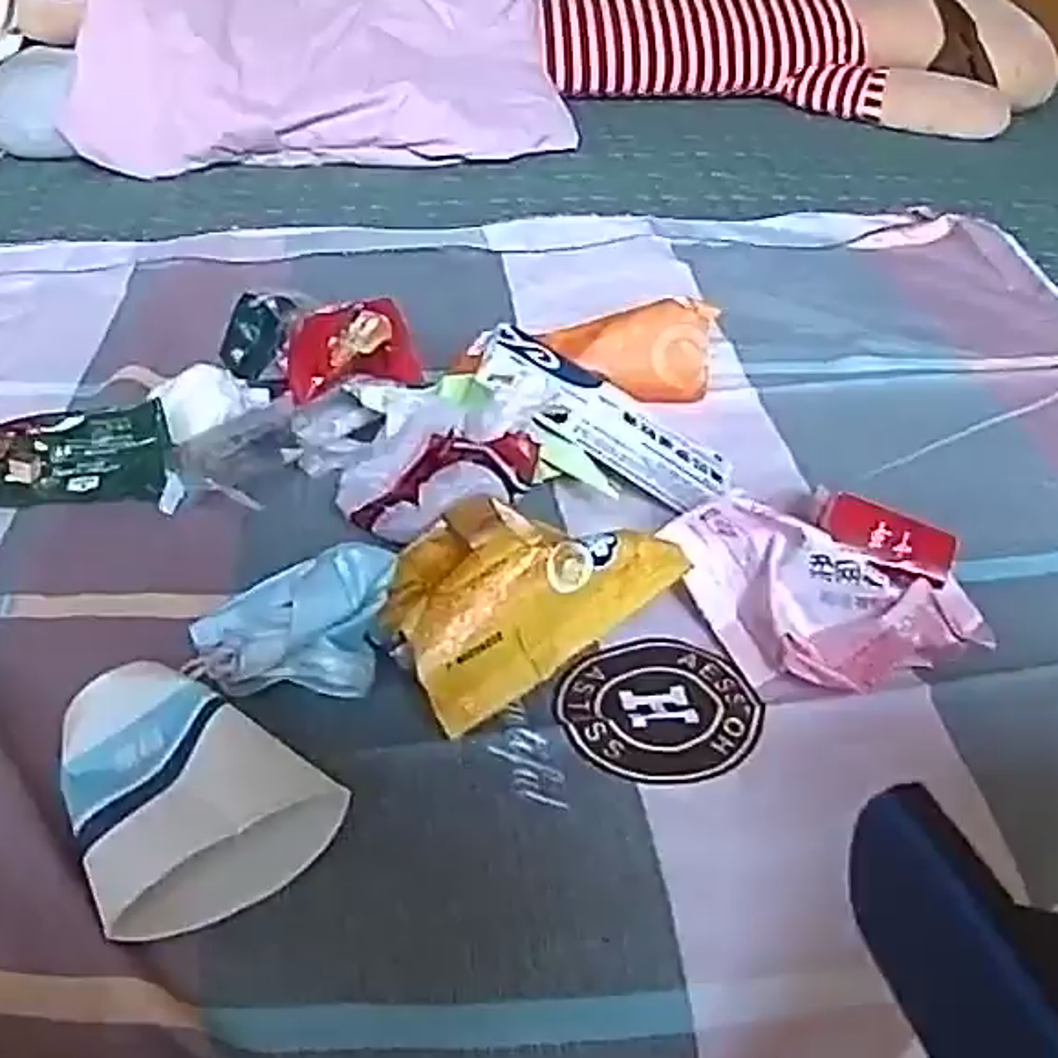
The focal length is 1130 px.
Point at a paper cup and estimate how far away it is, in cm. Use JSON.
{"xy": [189, 804], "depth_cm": 34.8}
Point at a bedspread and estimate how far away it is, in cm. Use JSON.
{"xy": [555, 994], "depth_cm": 32.3}
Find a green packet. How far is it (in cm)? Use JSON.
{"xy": [57, 456], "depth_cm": 55.8}
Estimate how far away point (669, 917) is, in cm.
34.2
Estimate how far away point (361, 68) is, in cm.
101.4
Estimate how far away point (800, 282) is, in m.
0.754
